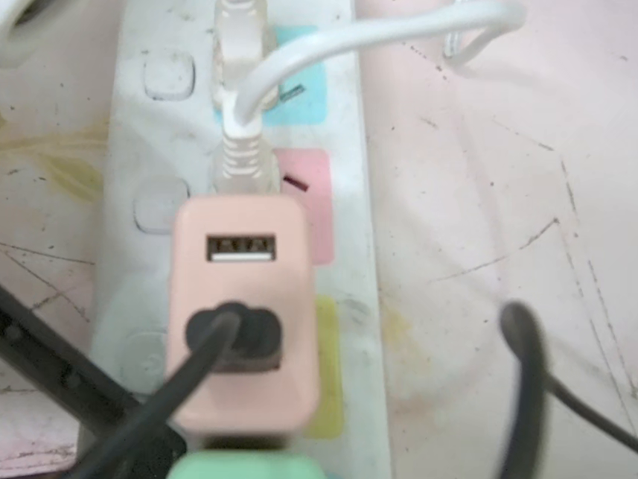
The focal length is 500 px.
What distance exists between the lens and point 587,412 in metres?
0.164

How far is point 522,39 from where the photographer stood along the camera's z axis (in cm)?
21.5

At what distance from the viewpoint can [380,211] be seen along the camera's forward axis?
0.179 meters

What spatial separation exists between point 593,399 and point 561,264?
4.1cm

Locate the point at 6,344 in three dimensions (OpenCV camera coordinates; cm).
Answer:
(-6.2, 1.9, 8.9)

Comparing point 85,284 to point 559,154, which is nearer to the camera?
point 85,284

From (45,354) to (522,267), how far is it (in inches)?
5.86

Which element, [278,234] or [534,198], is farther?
[534,198]

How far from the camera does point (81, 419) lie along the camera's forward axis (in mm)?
103

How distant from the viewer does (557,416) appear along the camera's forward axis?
16.2 cm

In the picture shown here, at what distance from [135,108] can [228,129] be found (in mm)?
70

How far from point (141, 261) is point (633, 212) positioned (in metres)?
0.166

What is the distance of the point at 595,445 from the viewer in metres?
0.161

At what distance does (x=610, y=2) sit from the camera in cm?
22.8

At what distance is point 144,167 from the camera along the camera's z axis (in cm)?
14.8

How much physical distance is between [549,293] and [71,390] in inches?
5.86

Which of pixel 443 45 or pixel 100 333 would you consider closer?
pixel 100 333

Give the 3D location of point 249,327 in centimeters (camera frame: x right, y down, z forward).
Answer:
(-1.1, 1.3, 7.8)

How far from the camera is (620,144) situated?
0.202m

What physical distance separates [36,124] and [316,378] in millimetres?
151

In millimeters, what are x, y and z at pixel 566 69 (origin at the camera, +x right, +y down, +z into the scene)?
(90, -58, 212)

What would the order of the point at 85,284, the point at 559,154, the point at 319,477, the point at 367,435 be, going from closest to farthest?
the point at 319,477
the point at 367,435
the point at 85,284
the point at 559,154

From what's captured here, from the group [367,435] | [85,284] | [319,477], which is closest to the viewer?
[319,477]
